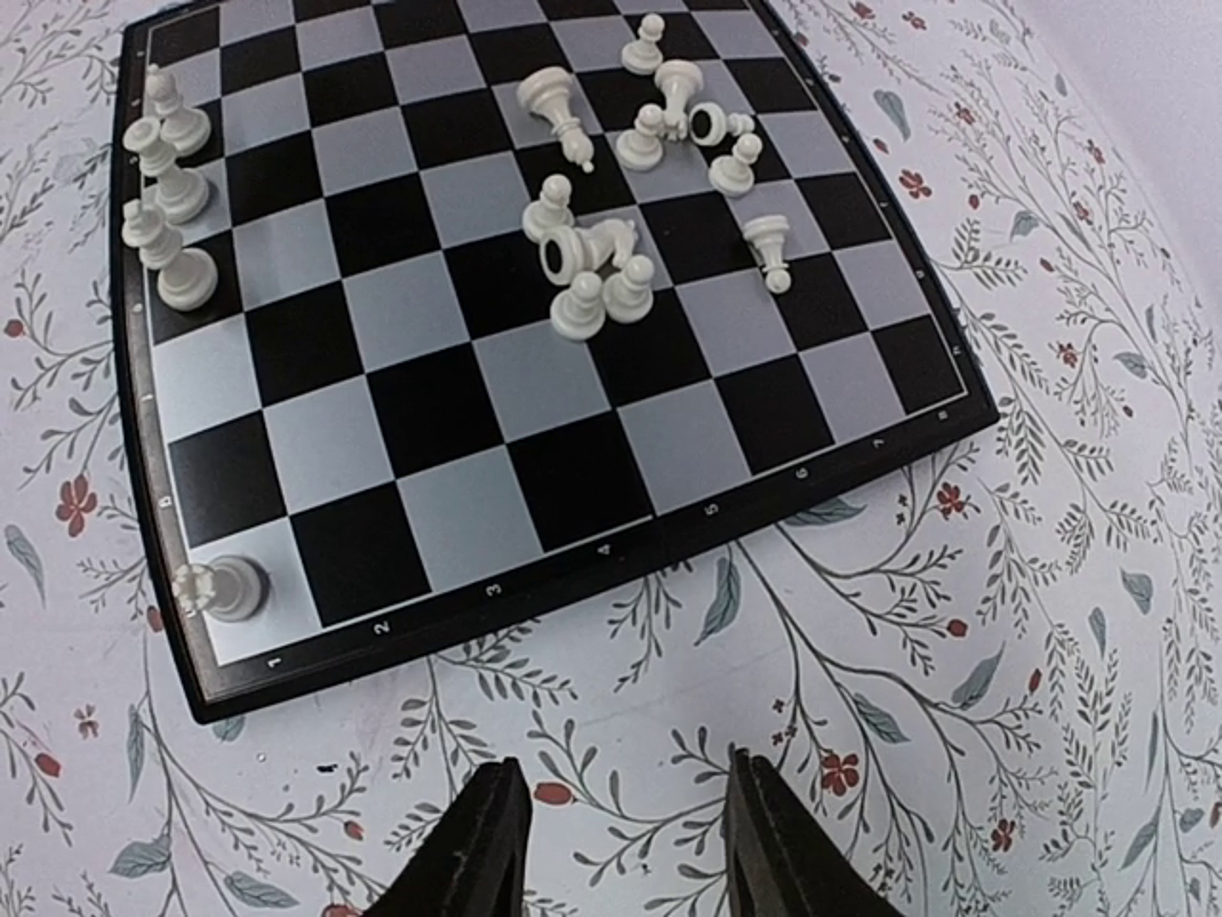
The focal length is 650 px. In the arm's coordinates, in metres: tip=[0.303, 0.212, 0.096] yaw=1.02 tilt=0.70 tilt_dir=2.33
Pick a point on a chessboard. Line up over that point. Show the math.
Chessboard: at (371, 421)
Where the gripper would land: (558, 708)
Offset right in the image: about -0.052 m
Offset up in the image: about 0.079 m
Image right, in the arm's axes = (cos(yaw), sin(yaw)) = (cos(1.02), sin(1.02)) = (0.523, 0.852)
Image up, in the arm's axes = (-sin(yaw), cos(yaw)) = (-0.852, 0.523)
Move = offset right * image right + offset up * image up = -0.052 * (0.523, 0.852) + 0.079 * (-0.852, 0.523) = (-0.095, -0.003) m
Target = tip + move = (0.303, 0.212) + (-0.095, -0.003) = (0.208, 0.209) m
Length of the move = sqrt((-0.095)^2 + (-0.003)^2) = 0.095 m
Lined up before the move (within 0.02 m)? 0.095 >= 0.02, so no
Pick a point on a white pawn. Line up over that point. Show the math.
White pawn: at (732, 176)
Where the gripper would land: (558, 708)
Offset right in the image: about 0.056 m
Offset up in the image: about 0.166 m
Image right, in the arm's axes = (cos(yaw), sin(yaw)) = (cos(1.02), sin(1.02)) = (0.523, 0.852)
Image up, in the arm's axes = (-sin(yaw), cos(yaw)) = (-0.852, 0.523)
Move = offset right * image right + offset up * image up = 0.056 * (0.523, 0.852) + 0.166 * (-0.852, 0.523) = (-0.112, 0.135) m
Target = tip + move = (0.303, 0.212) + (-0.112, 0.135) = (0.191, 0.347) m
Length of the move = sqrt((-0.112)^2 + 0.135^2) = 0.175 m
Lined up before the move (within 0.02 m)? 0.175 >= 0.02, so no
